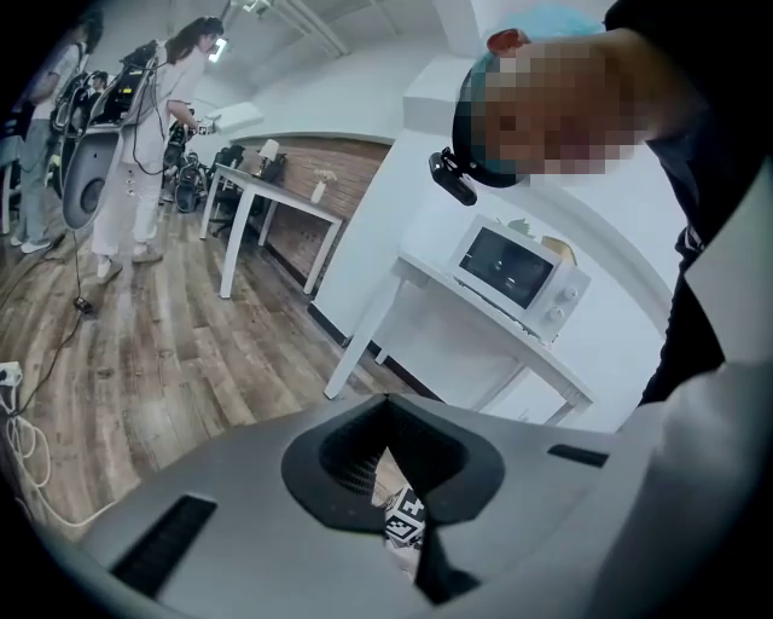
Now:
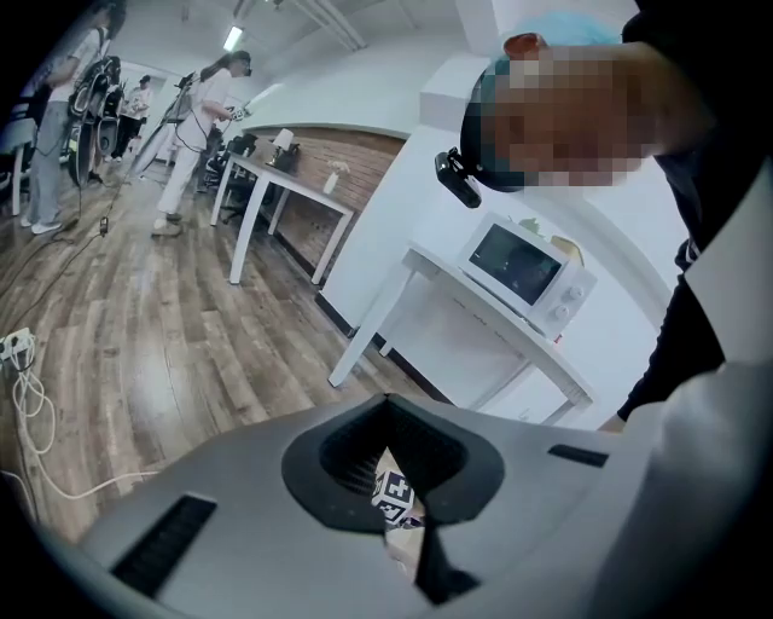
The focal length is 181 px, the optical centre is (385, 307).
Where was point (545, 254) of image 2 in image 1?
[536, 255]
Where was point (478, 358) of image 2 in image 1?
[475, 361]
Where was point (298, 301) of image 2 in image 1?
[291, 313]
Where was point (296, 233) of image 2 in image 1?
[286, 244]
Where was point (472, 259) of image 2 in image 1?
[463, 264]
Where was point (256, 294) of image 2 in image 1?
[248, 307]
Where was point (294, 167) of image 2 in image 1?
[281, 177]
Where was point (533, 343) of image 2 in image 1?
[527, 347]
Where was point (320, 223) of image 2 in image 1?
[310, 232]
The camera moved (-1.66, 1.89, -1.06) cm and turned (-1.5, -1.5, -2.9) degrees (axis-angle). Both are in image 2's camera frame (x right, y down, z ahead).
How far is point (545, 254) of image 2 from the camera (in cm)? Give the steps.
In image 1: (536, 255)
Lens distortion: too large to triangulate
Estimated depth ≈ 45.1 cm
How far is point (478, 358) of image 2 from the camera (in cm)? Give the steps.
In image 1: (475, 361)
Lens distortion: too large to triangulate
Estimated depth ≈ 100.0 cm
